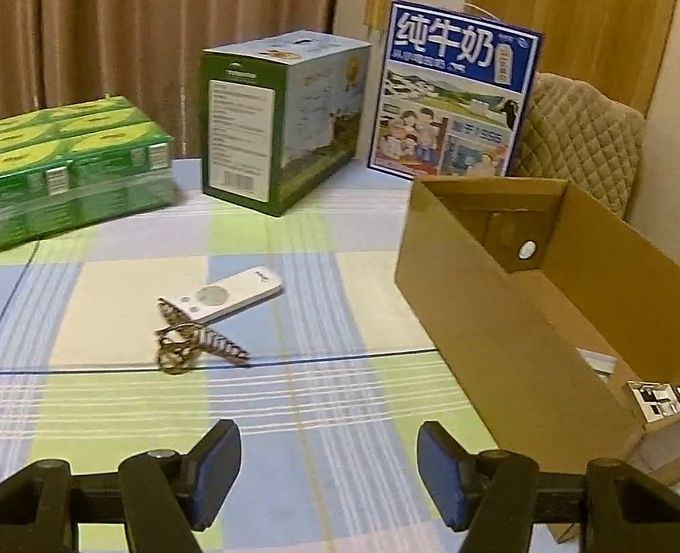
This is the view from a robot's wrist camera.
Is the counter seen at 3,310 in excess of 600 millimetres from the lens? Nope.
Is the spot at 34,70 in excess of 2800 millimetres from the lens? Nope.
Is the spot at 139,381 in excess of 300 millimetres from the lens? Yep.
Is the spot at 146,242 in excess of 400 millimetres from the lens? Yep.
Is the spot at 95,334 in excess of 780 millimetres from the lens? Nope.
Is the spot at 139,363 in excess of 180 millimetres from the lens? Yep.
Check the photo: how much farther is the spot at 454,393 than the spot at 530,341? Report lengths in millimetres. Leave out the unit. 97
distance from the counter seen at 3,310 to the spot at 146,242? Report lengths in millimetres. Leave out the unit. 190
